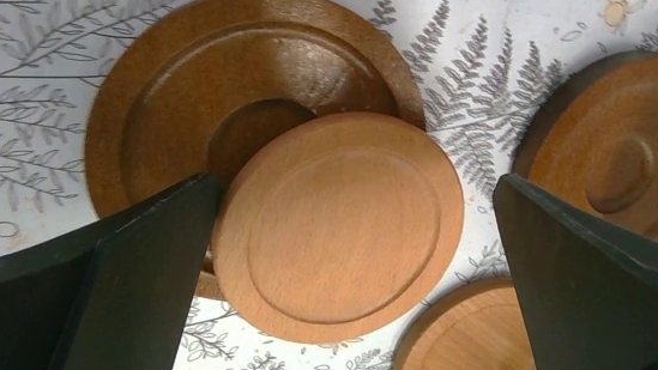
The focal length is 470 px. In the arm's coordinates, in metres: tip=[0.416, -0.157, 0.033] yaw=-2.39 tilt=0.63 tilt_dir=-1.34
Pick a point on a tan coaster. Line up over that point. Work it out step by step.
Tan coaster: at (337, 230)
Going straight down, the gripper lands at: (348, 173)
Gap right in the picture ~ -0.004 m
Gap up in the picture ~ -0.021 m
Picture right, in the arm's axes = (cos(yaw), sin(yaw)) = (cos(-2.39), sin(-2.39)) = (-0.731, -0.683)
Picture up, in the arm's axes = (-sin(yaw), cos(yaw)) = (0.683, -0.731)
Move = gap right * picture right + gap up * picture up = -0.004 * (-0.731, -0.683) + (-0.021) * (0.683, -0.731) = (-0.011, 0.018) m
New position = tip + move = (0.416, -0.157) + (-0.011, 0.018) = (0.405, -0.139) m
Length of the move = sqrt((-0.011)**2 + 0.018**2) = 0.021 m
Lined up to begin with (within 0.02 m)? 0.021 >= 0.02, so no
